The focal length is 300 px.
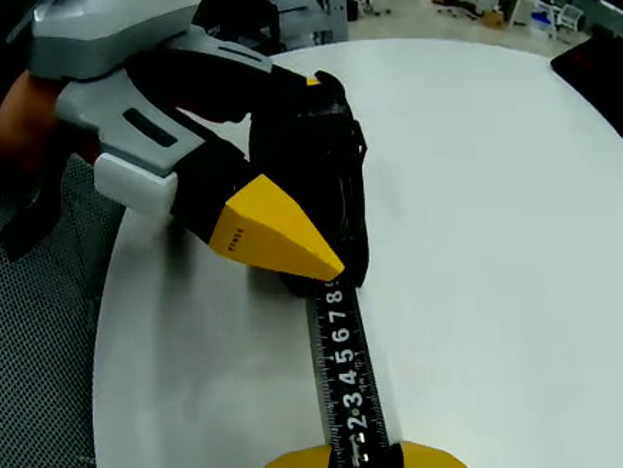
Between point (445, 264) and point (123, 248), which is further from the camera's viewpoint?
point (123, 248)

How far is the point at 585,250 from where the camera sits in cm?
14.0

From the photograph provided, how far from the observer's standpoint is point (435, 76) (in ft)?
1.016

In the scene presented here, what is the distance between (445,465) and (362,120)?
10.33 inches

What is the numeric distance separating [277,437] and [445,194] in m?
0.177

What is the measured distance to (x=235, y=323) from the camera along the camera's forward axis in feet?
0.511

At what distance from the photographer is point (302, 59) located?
0.406m

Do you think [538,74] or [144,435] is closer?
[144,435]

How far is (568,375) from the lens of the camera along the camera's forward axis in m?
0.098

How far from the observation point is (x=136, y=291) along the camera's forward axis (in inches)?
7.43

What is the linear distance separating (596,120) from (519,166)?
0.713 feet

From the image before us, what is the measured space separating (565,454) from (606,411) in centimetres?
3.6

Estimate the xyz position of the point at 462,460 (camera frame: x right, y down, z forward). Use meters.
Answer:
(0.063, 0.097, 0.091)

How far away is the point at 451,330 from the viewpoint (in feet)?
0.430

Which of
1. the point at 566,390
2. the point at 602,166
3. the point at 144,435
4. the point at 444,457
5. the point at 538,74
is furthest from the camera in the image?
the point at 538,74

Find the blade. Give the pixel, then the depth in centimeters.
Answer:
(341, 358), 11.5 centimeters

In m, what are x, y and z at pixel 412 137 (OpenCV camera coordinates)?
(0.080, -0.083, 0.234)

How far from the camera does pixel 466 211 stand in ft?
0.578
